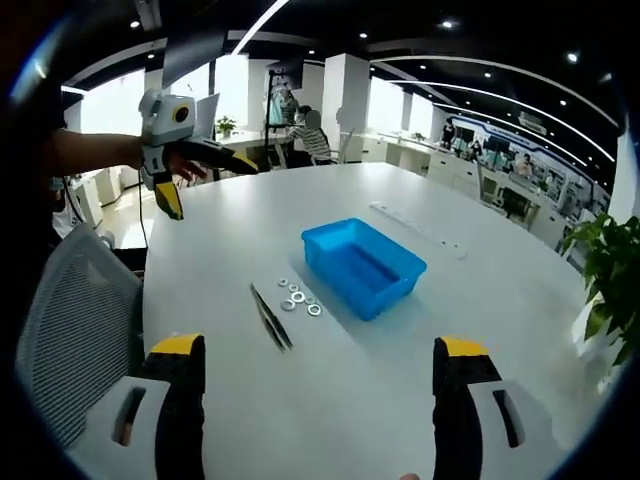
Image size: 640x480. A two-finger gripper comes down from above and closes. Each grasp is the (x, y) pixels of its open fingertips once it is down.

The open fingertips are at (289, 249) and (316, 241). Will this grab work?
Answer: No

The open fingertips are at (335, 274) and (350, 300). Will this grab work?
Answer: No

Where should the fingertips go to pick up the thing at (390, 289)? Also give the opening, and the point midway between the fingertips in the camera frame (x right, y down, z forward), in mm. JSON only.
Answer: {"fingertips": [[376, 290], [400, 314]], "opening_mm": 49, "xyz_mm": [85, 75, 256]}

